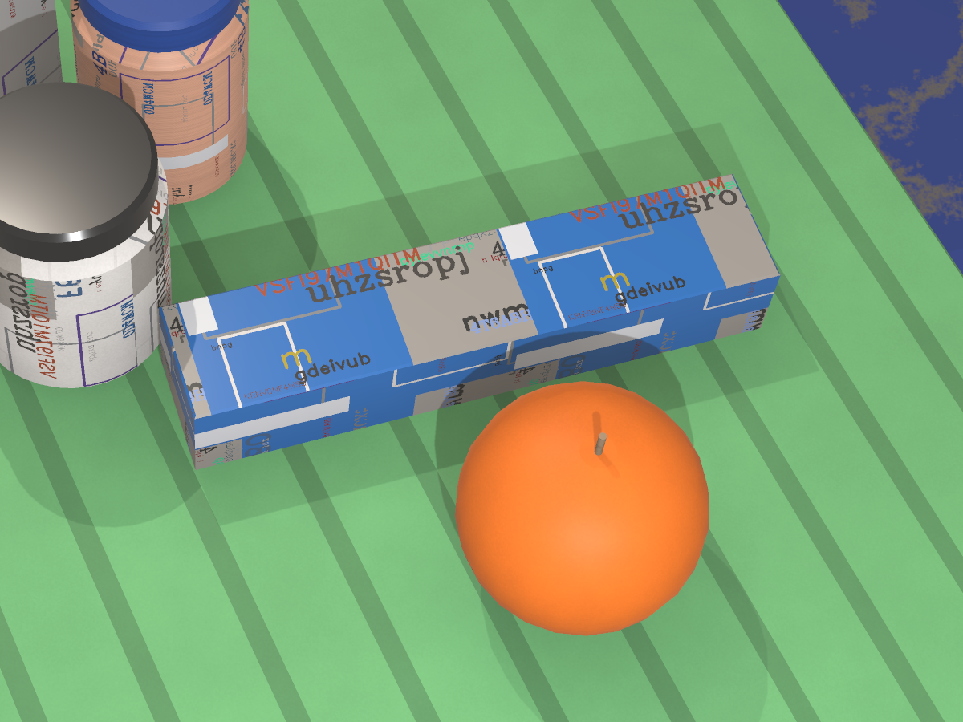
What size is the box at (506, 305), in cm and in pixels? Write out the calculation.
Real size ≈ 21.4 cm
Edges: (170, 390), (764, 241)
Apparent size = √((764 - 170)² + (390 - 241)²) = 612 px
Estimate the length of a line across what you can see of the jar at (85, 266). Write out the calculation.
Real size ≈ 10.7 cm
Edges: (85, 84), (85, 386)
Apparent size = 386 - 84 = 302 px
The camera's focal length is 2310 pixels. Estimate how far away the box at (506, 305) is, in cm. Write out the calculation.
Distance from the camera = focal length · real size / apparent size = 2310 · 21.4 / 612 = 80.8 cm
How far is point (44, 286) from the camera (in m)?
0.74
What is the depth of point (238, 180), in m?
0.85
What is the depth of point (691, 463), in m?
0.74
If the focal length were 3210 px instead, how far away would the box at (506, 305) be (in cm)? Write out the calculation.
Distance from the camera = focal length · real size / apparent size = 3210 · 21.4 / 612 = 112.2 cm
